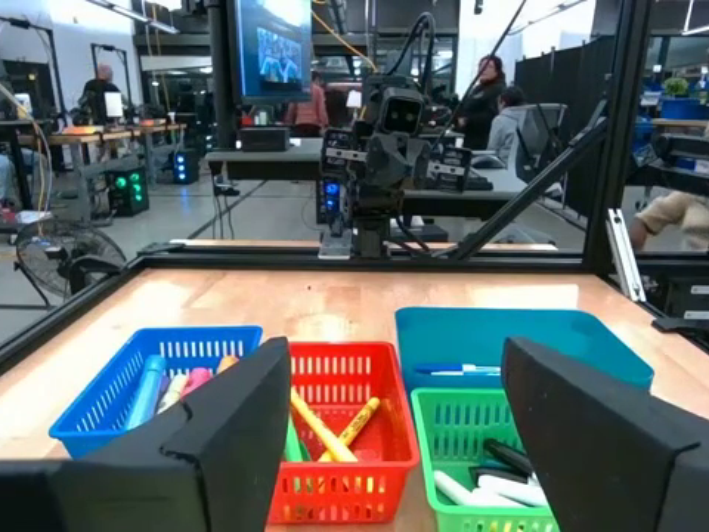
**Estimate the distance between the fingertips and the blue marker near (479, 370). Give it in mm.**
373 millimeters

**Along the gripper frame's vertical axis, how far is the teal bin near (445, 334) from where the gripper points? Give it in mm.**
Down: 159 millimeters

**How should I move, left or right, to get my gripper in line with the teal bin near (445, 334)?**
Right

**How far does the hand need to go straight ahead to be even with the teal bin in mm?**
315 millimeters

